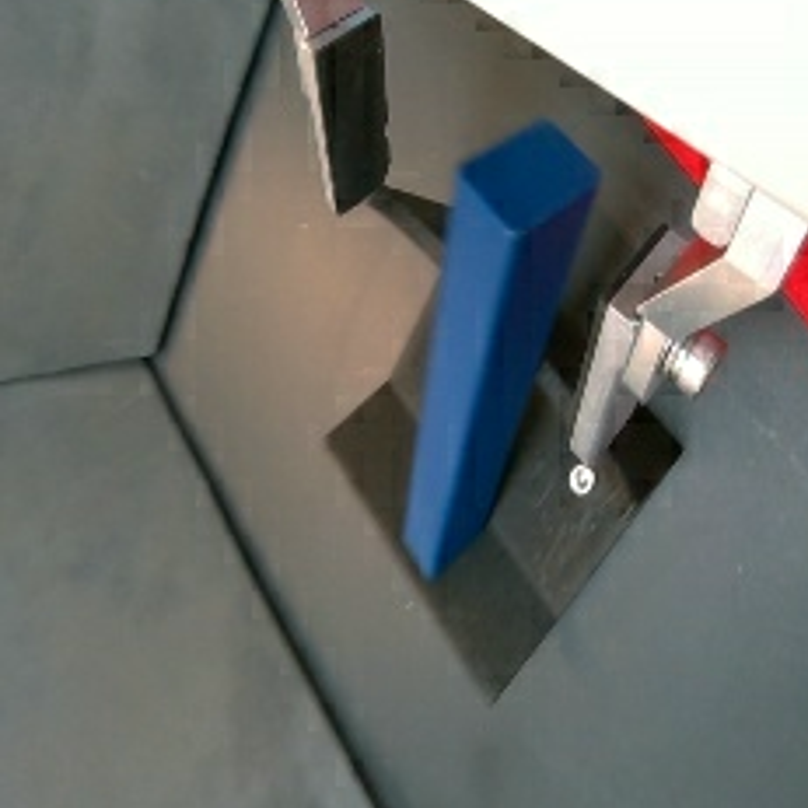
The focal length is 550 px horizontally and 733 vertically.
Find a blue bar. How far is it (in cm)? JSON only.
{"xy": [519, 208], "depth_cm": 12.2}
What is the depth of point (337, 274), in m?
0.303
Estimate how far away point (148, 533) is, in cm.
36.4
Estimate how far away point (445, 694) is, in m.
0.283
